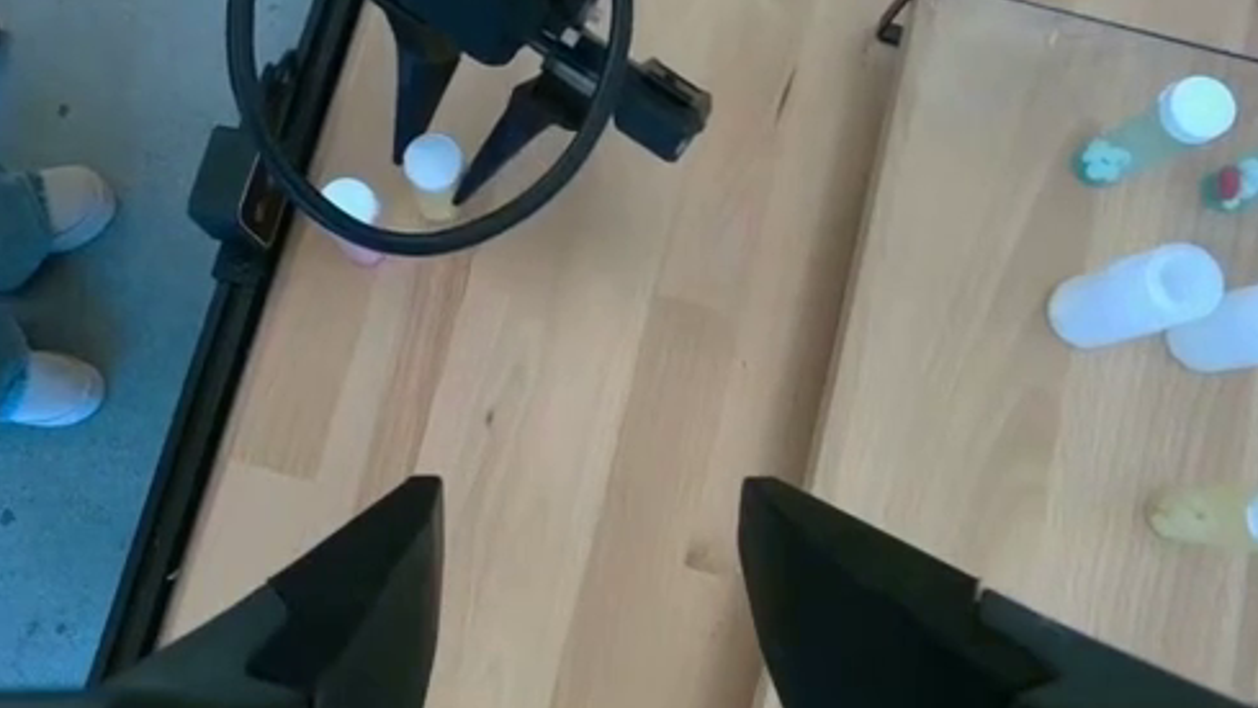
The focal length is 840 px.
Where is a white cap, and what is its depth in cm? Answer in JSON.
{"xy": [1194, 101], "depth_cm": 33.9}
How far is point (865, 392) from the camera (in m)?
0.38
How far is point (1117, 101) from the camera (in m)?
0.41
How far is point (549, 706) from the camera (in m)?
0.40
